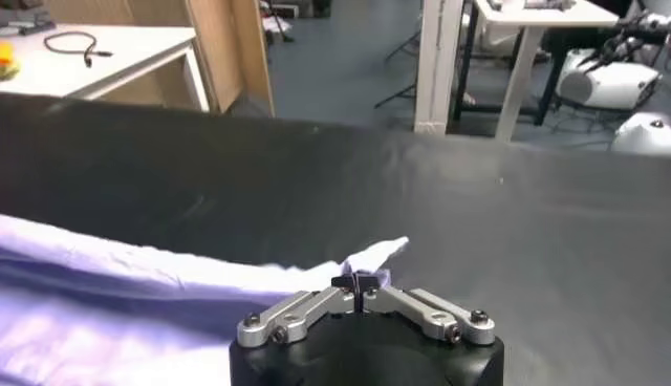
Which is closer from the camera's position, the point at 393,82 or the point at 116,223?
the point at 116,223

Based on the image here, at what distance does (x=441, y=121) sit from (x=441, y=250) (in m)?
0.972

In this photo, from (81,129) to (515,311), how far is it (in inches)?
28.01

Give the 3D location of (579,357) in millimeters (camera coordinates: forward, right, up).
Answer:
(266, 188, -123)

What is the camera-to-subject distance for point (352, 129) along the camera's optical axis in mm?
555

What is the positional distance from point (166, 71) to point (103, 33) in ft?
3.368

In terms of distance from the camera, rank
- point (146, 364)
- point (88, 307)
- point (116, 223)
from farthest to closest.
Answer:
point (116, 223) → point (88, 307) → point (146, 364)

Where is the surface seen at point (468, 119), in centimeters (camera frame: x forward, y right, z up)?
(223.7, 84.5, 51.8)

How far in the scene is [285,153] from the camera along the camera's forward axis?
20.15 inches

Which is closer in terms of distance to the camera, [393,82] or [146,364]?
[146,364]

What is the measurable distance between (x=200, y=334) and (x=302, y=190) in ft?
0.693

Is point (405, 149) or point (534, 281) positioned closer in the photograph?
point (534, 281)

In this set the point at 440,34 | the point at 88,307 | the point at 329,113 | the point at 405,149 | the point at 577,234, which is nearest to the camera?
the point at 88,307

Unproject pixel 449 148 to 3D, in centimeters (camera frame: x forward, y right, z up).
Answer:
(50.1, 16.2, 7.3)

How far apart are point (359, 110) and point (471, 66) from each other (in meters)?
1.271

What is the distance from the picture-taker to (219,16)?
6.778 feet

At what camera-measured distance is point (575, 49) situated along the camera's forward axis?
2.369 meters

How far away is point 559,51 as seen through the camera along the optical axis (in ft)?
6.082

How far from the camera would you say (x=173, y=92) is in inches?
87.32

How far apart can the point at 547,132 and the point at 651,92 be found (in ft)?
2.699

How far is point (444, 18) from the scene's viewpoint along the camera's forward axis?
1029 mm

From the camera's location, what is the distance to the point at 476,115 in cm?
227.2

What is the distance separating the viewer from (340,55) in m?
3.387
